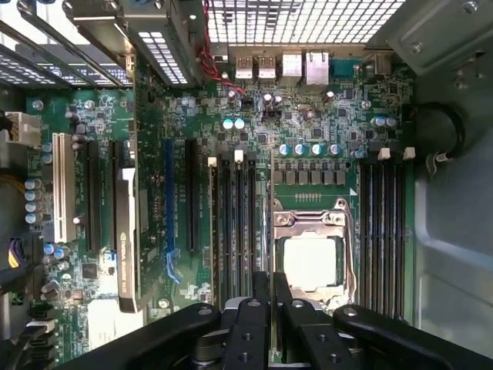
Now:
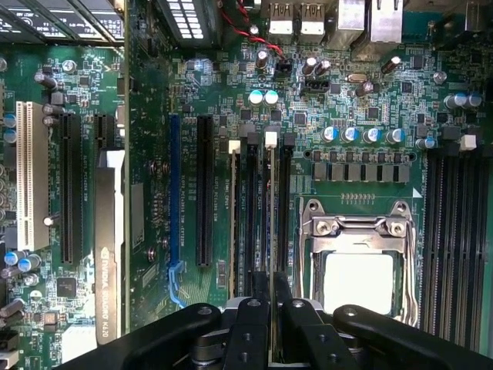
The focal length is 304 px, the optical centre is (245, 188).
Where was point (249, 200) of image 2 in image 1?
[226, 200]
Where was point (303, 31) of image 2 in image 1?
[260, 76]
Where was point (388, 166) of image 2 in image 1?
[329, 172]
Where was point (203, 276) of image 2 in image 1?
[193, 258]
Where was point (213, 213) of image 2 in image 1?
[199, 211]
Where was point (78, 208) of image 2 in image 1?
[97, 210]
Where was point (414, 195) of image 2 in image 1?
[351, 193]
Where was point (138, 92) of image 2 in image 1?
[142, 129]
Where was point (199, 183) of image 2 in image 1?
[188, 189]
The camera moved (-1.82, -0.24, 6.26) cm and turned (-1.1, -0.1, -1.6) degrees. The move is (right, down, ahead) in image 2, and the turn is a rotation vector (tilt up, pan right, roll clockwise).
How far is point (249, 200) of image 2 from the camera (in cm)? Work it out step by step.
Match in image 1: (226, 200)
Lens distortion: small
Corrected for the turn = (226, 200) rotated by (1.1, 0.1, 1.6) degrees = (226, 194)
Parallax in x = 226 - 249 = -23 px
Pixels from centre = 226 - 245 = -19 px
Depth = (focal length · move right - pixels from centre · move ahead) / parallax = (304 · (-1.82) - (-19) · 6.26) / (-23) = (-553.28 - (-118.94)) / (-23) = -434.34 / (-23) = 18.9 cm
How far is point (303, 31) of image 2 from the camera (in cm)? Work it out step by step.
Match in image 1: (260, 76)
Lens distortion: small
Corrected for the turn = (260, 76) rotated by (1.1, 0.1, 1.6) degrees = (264, 70)
Parallax in x = 264 - 303 = -39 px
Pixels from centre = 264 - 245 = 19 px
Depth = (focal length · move right - pixels from centre · move ahead) / parallax = (304 · (-1.82) - 19 · 6.26) / (-39) = (-553.28 - 118.94) / (-39) = -672.22 / (-39) = 17.2 cm
